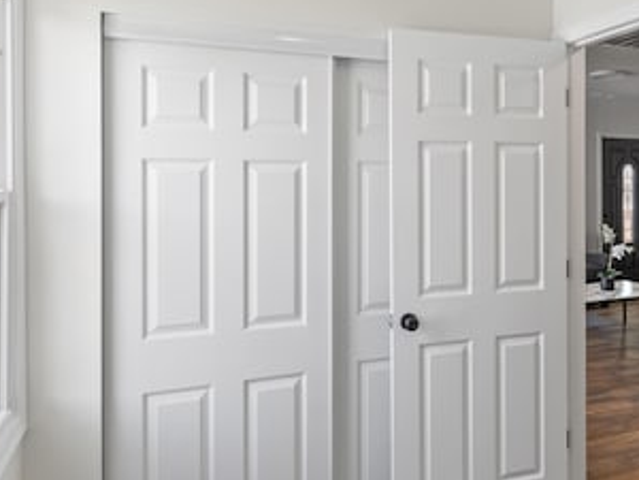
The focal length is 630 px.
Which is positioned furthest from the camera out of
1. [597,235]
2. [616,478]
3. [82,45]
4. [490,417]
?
[597,235]

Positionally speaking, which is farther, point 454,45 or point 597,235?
point 597,235

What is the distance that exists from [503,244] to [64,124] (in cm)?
164

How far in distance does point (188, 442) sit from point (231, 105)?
1.20 metres

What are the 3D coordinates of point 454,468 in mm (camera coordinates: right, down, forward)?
(558, 916, 2578)

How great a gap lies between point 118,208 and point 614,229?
732 cm

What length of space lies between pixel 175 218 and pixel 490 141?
48.5 inches

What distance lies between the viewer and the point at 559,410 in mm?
2650

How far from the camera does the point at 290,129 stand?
242 cm

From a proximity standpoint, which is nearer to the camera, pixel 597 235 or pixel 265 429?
pixel 265 429

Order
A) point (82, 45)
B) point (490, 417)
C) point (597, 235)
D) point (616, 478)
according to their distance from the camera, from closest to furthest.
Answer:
point (82, 45) < point (490, 417) < point (616, 478) < point (597, 235)

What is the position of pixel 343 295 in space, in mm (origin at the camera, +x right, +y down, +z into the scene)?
(113, 216, 2585)

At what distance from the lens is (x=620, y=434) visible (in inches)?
144

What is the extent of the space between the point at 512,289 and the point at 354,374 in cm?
73

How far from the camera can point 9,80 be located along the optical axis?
2088mm

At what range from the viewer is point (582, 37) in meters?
2.44

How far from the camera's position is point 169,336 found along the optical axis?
239 centimetres

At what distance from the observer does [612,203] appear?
7.93 metres

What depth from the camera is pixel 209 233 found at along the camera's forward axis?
2380 mm

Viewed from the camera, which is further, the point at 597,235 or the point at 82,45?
the point at 597,235

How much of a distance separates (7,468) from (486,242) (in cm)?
171

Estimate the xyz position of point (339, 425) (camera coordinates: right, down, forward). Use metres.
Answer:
(0.10, 0.73, 2.62)

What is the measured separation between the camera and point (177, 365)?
7.86ft
